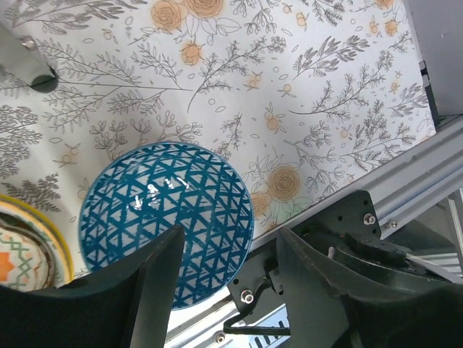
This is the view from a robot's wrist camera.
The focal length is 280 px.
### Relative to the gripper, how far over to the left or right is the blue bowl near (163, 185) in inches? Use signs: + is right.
-2.1

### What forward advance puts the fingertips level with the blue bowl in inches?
2.3

